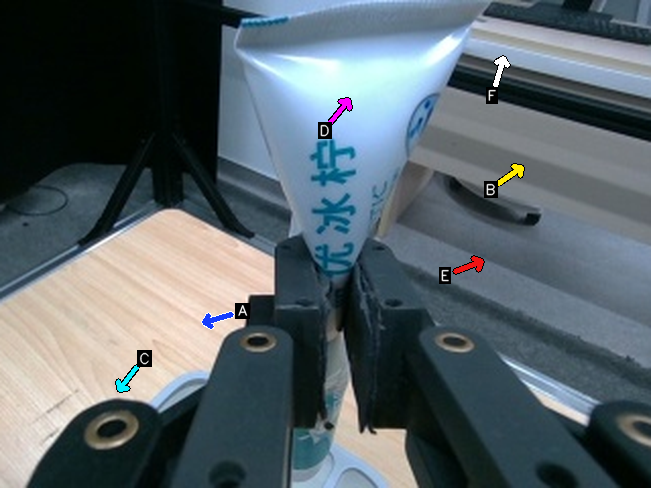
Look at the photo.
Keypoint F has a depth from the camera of 105.8 centimeters.
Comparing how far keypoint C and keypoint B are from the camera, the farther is keypoint B.
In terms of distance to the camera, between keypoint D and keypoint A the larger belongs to keypoint A.
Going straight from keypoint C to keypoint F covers 106.4 centimeters.
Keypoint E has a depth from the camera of 161.2 centimeters.
